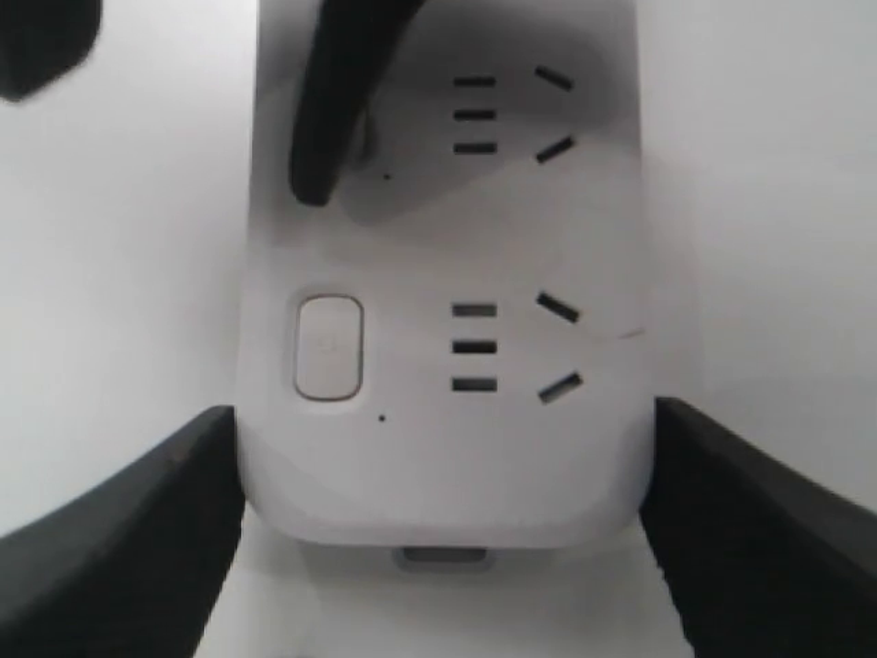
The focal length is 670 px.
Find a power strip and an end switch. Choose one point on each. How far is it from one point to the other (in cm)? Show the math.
Power strip: at (439, 474), depth ~ 10.7 cm
End switch: at (329, 347), depth ~ 11.2 cm
Offset across the image ~ 2.7 cm
Depth offset = 11.2 - 10.7 = 0.5 cm
Total distance = sqrt(offset across the image**2 + depth offset**2) = sqrt(2.7**2 + 0.5**2) = 2.7 cm
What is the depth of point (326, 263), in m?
0.115
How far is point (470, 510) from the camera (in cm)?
10.6
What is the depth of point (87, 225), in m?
0.147
